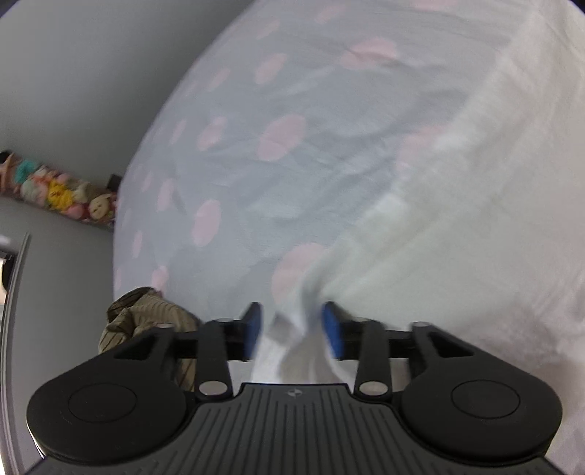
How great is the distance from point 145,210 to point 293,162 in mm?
373

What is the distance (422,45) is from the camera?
194 mm

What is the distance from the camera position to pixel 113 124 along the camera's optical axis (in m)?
1.221

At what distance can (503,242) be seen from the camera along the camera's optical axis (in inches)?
4.99

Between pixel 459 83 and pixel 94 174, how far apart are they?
6.178 feet

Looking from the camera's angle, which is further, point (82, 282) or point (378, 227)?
point (82, 282)

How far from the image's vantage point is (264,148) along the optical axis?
28.6 cm

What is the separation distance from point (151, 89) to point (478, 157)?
1.608 m

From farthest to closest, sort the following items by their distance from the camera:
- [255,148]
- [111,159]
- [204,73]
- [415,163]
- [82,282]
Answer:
[111,159] → [82,282] → [204,73] → [255,148] → [415,163]

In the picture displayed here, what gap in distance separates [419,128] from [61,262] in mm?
1644

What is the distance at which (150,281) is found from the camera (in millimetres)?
383

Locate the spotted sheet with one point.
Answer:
[256,154]

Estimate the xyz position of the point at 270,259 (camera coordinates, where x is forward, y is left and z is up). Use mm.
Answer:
(236, 20, -13)

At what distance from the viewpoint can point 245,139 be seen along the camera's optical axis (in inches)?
12.49

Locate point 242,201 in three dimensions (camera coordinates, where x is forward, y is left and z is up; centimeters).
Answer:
(28.2, 5.4, 4.5)

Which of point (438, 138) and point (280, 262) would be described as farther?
point (280, 262)

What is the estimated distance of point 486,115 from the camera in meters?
0.146

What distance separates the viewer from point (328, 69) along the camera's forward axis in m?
0.264
